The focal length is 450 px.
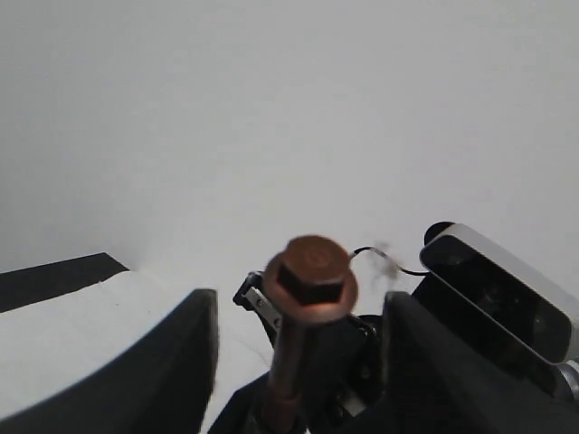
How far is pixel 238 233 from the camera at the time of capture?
779mm

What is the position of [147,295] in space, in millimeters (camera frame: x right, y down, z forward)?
(-249, 171, 784)

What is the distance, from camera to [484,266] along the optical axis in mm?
205

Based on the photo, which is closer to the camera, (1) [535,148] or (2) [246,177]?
(1) [535,148]

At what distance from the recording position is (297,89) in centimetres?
70.7

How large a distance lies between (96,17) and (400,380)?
876 mm

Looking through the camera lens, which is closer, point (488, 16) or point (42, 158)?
point (488, 16)

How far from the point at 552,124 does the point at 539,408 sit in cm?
62.4

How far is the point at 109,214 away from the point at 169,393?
833 millimetres

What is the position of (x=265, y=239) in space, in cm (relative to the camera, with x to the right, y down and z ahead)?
(-4.2, 7.2, 76.4)

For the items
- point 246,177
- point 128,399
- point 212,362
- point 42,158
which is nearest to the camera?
point 128,399

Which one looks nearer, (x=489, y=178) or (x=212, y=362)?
(x=212, y=362)

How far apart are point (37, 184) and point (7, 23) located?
314mm

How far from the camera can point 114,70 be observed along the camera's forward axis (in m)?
0.81

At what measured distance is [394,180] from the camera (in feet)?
2.21

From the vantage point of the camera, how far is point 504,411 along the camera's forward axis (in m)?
0.07

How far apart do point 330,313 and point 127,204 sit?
31.79 inches

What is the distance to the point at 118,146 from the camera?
0.83m

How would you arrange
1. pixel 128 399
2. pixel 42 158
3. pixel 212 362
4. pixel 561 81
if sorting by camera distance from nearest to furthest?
1. pixel 128 399
2. pixel 212 362
3. pixel 561 81
4. pixel 42 158

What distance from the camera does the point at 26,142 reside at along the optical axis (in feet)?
2.89

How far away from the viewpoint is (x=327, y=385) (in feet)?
0.61

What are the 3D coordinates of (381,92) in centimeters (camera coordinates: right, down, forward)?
(13.4, -15.4, 65.9)

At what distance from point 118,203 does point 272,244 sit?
0.31m
